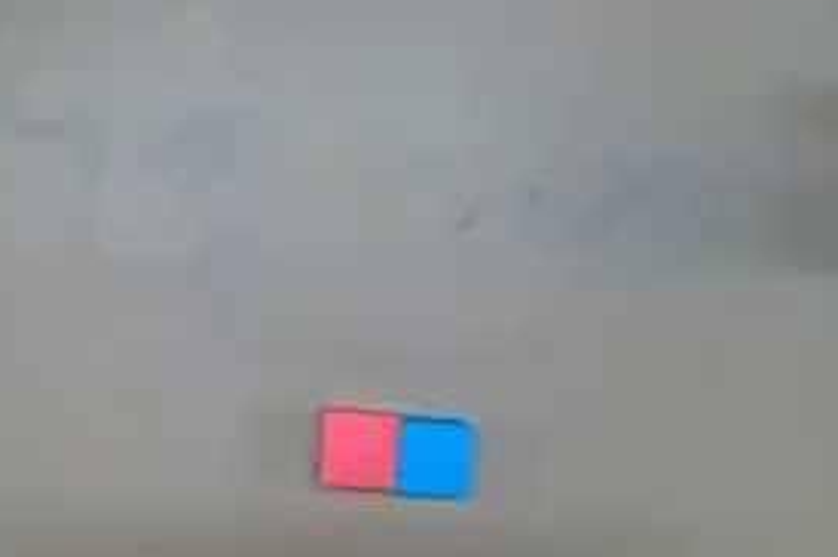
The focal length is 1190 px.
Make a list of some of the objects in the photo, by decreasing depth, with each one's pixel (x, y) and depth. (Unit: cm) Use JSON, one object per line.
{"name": "red cube", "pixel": [356, 448], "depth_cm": 55.1}
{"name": "blue cube", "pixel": [435, 457], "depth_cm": 55.0}

